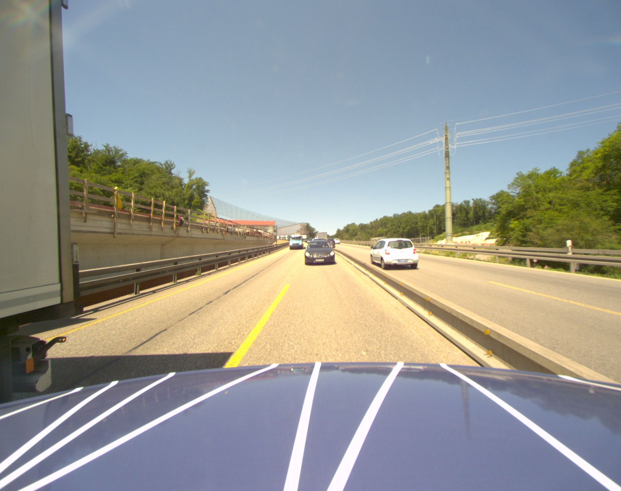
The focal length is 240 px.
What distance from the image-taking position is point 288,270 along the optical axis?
13353mm

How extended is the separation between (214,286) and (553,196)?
68.4m

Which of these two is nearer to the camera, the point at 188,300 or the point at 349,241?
the point at 188,300

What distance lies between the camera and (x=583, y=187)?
52.1 metres

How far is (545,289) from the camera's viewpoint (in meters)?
6.92

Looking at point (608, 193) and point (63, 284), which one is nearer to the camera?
point (63, 284)

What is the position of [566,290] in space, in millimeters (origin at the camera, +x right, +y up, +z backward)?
(7149, -1268, -6624)

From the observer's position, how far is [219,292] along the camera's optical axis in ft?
27.2

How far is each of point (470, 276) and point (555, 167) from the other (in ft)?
236

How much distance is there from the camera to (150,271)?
1124 centimetres

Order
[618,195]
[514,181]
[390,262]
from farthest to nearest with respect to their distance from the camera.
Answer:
[514,181] > [618,195] > [390,262]

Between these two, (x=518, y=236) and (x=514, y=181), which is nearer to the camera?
(x=518, y=236)

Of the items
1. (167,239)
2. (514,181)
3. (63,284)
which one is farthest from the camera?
(514,181)

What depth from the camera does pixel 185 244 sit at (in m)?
20.8

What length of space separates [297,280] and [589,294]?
879 centimetres

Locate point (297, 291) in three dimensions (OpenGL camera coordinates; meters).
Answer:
(-0.43, -1.48, -7.87)

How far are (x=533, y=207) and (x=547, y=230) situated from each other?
12035 mm

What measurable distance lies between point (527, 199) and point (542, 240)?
20.1m

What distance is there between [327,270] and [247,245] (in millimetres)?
32327

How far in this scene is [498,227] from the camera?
72040 mm

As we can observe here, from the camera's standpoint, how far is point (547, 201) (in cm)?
5565

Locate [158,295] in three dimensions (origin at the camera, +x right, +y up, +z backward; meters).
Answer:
(-4.95, -1.62, -8.07)

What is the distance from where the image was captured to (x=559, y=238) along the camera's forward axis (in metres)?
39.8
